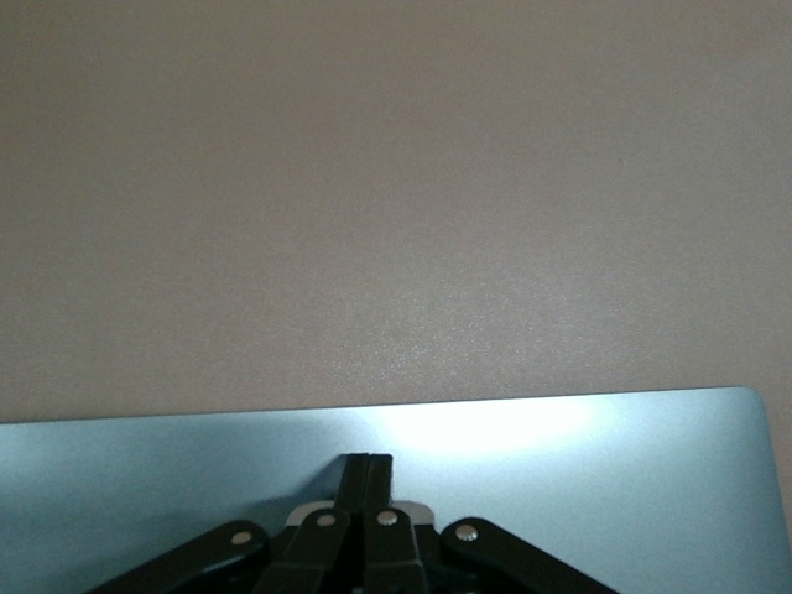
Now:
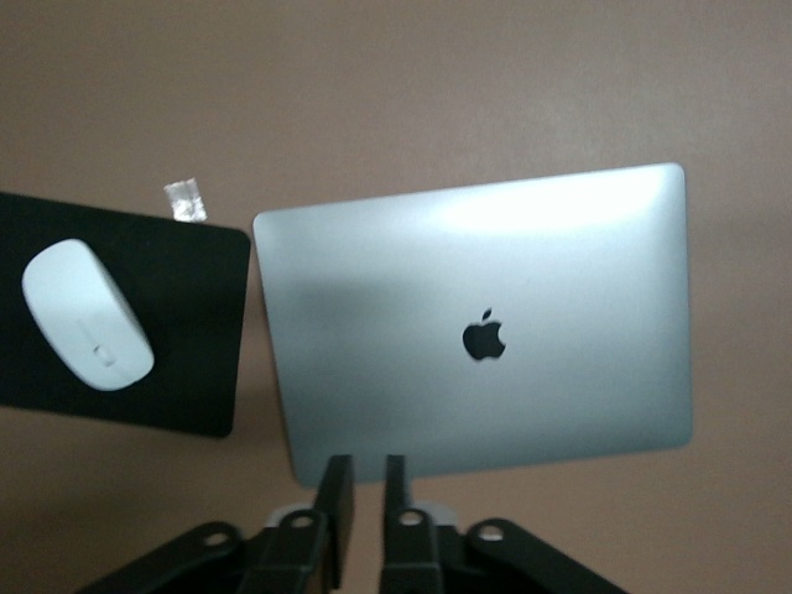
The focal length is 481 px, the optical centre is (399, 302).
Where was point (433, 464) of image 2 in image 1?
out of view
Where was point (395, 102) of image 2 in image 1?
[286, 245]
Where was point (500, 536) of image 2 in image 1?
on the gripper
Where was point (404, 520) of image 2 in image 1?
on the gripper
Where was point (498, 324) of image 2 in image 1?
out of view
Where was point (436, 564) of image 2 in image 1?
on the gripper
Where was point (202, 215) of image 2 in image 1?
out of view
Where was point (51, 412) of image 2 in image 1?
out of view
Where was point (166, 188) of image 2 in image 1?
out of view
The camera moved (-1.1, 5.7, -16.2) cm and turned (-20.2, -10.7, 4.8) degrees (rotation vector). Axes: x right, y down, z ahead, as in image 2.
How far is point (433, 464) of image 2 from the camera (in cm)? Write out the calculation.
Match in image 1: out of view, so can't triangulate
Estimated depth ≈ 36.5 cm
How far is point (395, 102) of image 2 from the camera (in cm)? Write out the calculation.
Match in image 1: (286, 245)
Lens distortion: small
With the camera's turn undone = (286, 245) rotated by (20.2, 10.7, -4.8) degrees = (359, 69)
Parallax in x = 359 - 395 = -36 px
Pixels from centre = 359 - 399 = -40 px
Depth = (focal length * move right - pixels from centre * move ahead) / parallax = (481 * (-1.1) - (-40) * (-16.2)) / (-36) = (-529.1 - 648) / (-36) = -1177.1 / (-36) = 32.7 cm
